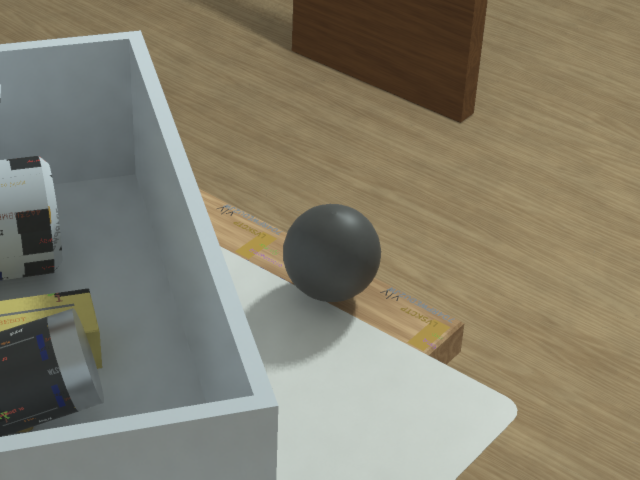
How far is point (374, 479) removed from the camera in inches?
32.56

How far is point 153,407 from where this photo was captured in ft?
2.83

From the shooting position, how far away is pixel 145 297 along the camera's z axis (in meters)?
0.95

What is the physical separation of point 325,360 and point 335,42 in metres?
1.80

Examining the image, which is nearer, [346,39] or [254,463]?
[254,463]

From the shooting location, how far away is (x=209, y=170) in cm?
240.1

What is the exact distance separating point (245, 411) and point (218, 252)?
0.431 feet

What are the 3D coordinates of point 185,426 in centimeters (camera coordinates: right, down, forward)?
(-6.7, 9.2, 69.2)

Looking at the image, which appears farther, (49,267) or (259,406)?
(49,267)

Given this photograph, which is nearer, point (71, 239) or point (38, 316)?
point (38, 316)

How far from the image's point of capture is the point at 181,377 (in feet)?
2.91

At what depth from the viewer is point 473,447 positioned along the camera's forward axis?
85.1 cm

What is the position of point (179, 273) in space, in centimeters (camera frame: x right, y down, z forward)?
(-9.1, 2.2, 90.8)

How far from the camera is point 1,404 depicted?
0.78m

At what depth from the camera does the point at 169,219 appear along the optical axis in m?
0.92

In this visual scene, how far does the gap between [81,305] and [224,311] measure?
164 millimetres

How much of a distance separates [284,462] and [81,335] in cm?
14.3
